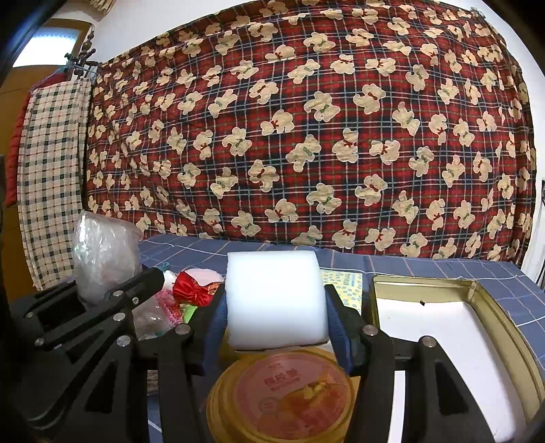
- I'd like to know the width of the white foam sponge block.
a: 5.3 centimeters b: 2.9 centimeters
- a
- Tell which is farther away: the red ribbon bow or the pink lid.
a: the pink lid b: the red ribbon bow
- b
- Could you estimate how far the white foam sponge block is from the camera?
a: 21.7 centimeters b: 10.4 centimeters
- b
